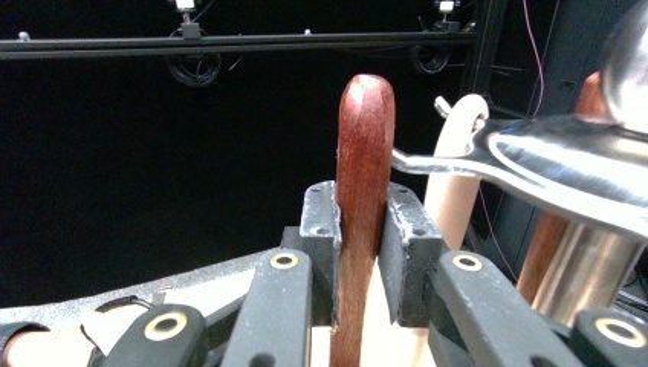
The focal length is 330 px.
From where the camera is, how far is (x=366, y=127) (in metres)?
0.084

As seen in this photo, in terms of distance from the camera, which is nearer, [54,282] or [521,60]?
[54,282]

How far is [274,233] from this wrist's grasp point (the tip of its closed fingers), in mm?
1232

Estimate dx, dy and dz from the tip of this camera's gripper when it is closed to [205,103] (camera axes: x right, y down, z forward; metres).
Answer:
(-0.368, -0.251, 0.897)

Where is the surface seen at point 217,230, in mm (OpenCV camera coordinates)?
(-385, 170, 1209)

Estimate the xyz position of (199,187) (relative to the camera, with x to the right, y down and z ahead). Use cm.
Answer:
(-41.6, 1.3, 111.4)

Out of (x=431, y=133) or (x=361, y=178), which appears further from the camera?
(x=431, y=133)

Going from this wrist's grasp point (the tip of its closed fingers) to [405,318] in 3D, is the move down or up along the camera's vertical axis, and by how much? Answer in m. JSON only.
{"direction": "down", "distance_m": 0.027}

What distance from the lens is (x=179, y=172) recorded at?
3.496 ft

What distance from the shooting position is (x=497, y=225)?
4.813ft

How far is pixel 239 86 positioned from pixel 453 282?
1055mm

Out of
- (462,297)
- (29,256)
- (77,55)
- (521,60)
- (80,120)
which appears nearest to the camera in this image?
(462,297)

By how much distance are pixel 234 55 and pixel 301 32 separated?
8.82 inches

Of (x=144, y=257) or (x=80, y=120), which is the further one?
(x=144, y=257)

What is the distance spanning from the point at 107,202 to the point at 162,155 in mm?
222

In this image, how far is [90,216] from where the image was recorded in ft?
3.317

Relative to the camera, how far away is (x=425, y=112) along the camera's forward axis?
1381 millimetres

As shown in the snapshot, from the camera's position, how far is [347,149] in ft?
0.286

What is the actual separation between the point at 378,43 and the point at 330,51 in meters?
0.156

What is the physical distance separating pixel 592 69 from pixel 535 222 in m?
0.580

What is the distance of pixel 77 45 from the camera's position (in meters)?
0.795

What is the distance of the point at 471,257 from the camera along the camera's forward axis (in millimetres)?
73

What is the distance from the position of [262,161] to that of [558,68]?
1.062 m

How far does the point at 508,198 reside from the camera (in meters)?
1.395

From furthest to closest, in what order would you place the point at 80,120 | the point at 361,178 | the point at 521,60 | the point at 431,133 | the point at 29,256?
the point at 431,133, the point at 521,60, the point at 29,256, the point at 80,120, the point at 361,178

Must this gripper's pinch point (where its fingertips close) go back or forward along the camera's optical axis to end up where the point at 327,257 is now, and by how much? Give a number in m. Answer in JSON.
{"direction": "back", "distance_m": 0.034}

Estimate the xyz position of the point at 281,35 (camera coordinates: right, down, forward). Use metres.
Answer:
(-0.120, -0.425, 0.955)
